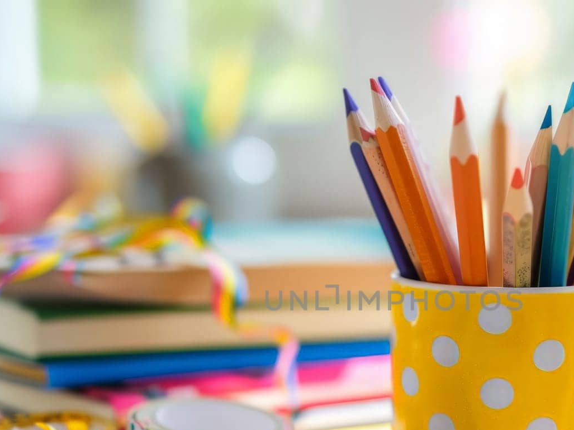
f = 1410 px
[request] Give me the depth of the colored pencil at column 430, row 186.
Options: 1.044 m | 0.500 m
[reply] 0.500 m
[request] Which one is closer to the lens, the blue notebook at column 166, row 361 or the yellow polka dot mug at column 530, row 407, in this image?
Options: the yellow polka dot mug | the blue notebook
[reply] the yellow polka dot mug
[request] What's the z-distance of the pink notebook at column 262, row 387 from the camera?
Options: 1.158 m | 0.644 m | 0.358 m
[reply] 0.644 m
